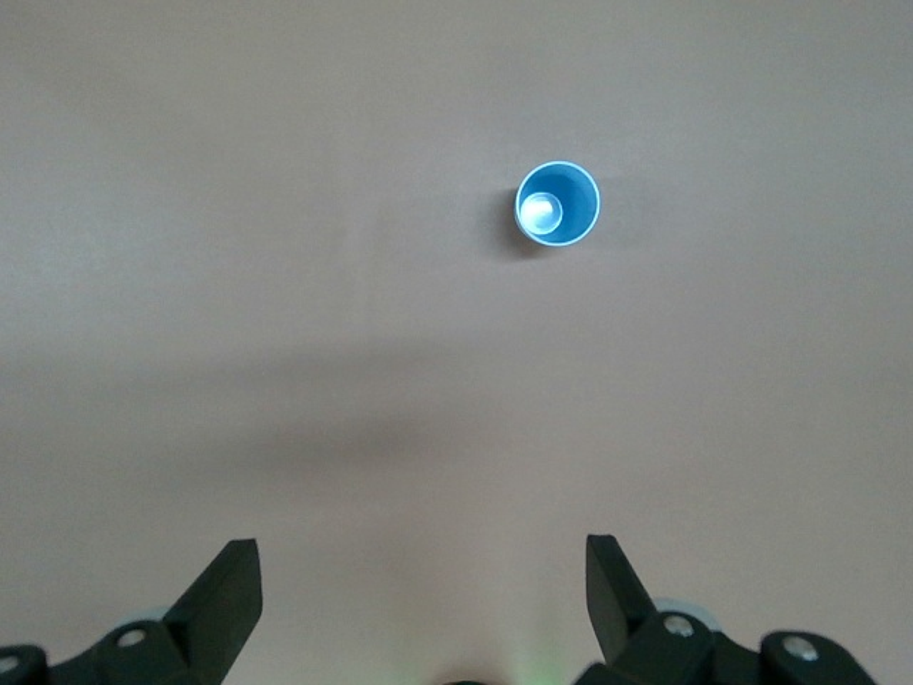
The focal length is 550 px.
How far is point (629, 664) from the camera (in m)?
0.093
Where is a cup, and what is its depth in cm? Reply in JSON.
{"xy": [557, 207], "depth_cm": 60.7}
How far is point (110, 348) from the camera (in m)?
0.635
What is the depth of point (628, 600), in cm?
11.6
